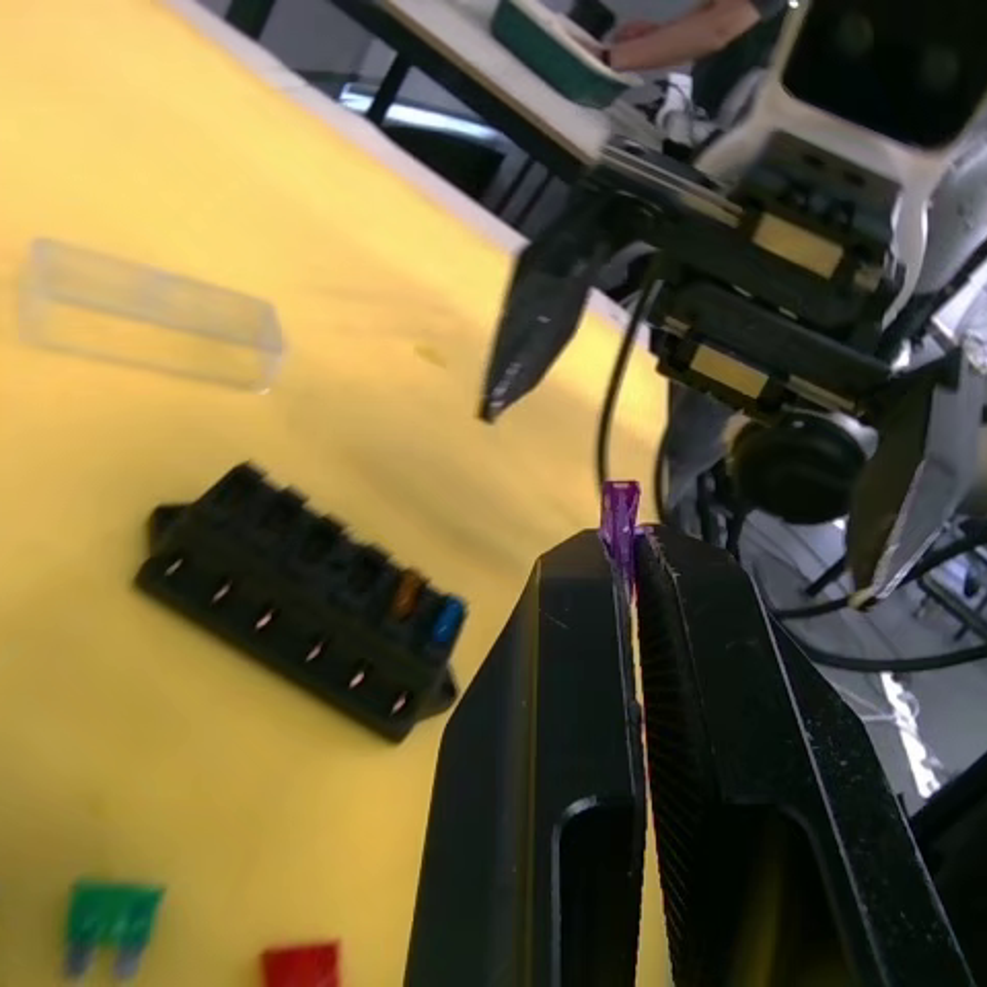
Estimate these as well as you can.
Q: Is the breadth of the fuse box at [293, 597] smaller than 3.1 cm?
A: no
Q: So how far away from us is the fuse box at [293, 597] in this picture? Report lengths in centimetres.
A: 23.1 cm
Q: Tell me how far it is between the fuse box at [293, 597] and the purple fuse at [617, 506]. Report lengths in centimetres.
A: 15.5 cm
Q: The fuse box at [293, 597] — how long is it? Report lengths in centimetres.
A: 10.6 cm
